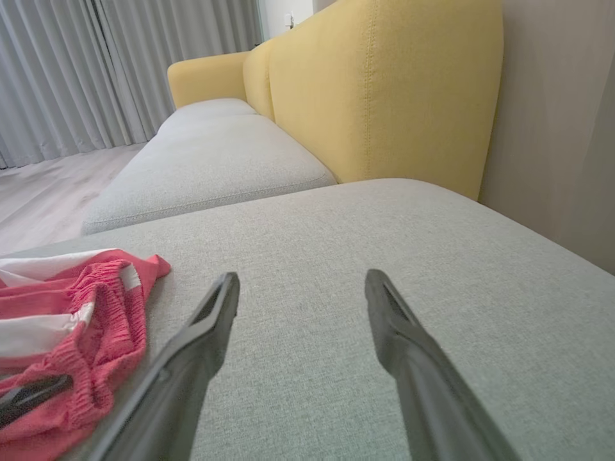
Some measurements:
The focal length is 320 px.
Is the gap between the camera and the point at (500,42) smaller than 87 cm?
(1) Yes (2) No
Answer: (1) Yes
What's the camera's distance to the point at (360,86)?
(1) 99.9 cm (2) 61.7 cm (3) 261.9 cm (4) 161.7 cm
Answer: (2) 61.7 cm
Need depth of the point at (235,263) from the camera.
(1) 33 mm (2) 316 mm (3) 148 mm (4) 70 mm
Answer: (2) 316 mm
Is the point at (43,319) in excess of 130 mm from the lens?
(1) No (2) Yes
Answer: (2) Yes
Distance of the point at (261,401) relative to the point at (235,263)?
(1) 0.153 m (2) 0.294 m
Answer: (1) 0.153 m
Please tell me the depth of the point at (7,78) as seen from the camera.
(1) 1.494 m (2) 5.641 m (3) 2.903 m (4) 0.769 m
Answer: (3) 2.903 m
